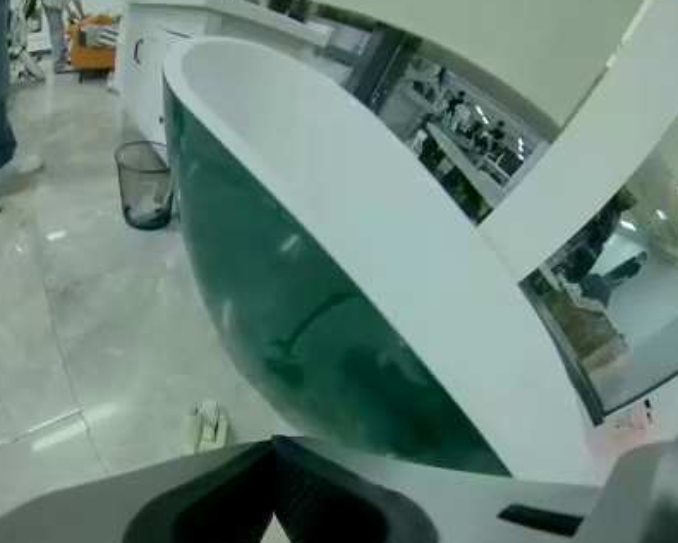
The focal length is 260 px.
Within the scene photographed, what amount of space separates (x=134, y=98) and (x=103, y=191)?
53.4cm

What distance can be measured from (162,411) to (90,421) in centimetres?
18.8

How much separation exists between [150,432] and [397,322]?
62.5 cm

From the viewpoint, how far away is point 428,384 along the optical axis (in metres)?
0.273

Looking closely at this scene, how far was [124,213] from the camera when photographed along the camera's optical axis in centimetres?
77.0

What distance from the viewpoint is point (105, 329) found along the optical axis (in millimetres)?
524

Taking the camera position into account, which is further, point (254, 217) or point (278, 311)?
point (278, 311)

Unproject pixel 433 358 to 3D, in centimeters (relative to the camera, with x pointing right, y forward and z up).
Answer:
(10.2, 26.6, -8.8)

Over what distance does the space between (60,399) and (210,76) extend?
845mm

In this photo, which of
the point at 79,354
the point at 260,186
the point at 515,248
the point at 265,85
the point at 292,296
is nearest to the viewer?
the point at 260,186

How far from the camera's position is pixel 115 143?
105.2cm

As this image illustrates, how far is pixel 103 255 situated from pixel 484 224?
1.221 m

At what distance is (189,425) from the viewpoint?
0.437 m

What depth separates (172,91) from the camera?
27.6cm

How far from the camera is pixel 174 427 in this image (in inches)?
18.83

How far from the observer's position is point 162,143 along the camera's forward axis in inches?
32.66

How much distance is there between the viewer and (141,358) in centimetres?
53.6

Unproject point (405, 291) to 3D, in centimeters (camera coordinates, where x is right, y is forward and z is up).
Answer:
(21.8, 85.6, -6.1)

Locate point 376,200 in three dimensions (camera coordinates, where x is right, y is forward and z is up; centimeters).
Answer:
(12.3, 84.4, 22.7)

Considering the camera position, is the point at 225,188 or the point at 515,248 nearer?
the point at 225,188

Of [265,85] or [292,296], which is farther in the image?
[265,85]

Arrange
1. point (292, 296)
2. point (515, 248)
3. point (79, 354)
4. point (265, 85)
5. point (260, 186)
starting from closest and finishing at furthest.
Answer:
point (260, 186) → point (292, 296) → point (79, 354) → point (265, 85) → point (515, 248)
